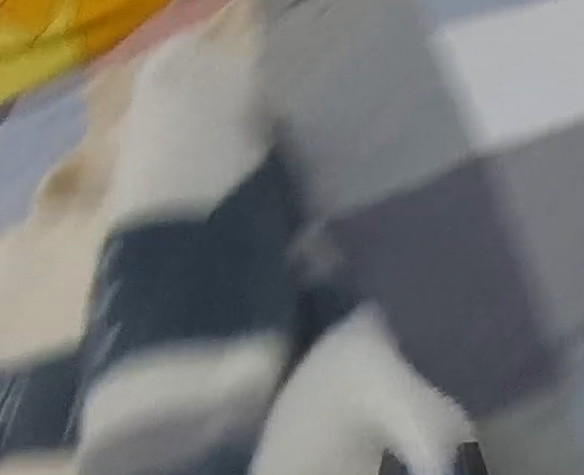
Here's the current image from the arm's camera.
How far away from the viewer does the surface at (119,260) sit?
a) 0.189m
b) 0.331m
c) 1.018m
d) 0.581m
b
the depth at the surface at (69,136)?
a) 1.518m
b) 0.759m
b
please estimate depth for the surface at (49,411)
a) 0.237m
b) 0.649m
c) 0.392m
d) 0.143m
c
Need to know the nearer one: the surface at (331,169) or the surface at (144,126).
a) the surface at (331,169)
b) the surface at (144,126)
b
Checking: how far is the surface at (574,241) from my camera right now?
a) 0.659m
b) 0.308m
c) 1.412m
b
is the camera less than 0.2m away from the surface at (266,325)
a) No
b) Yes
a
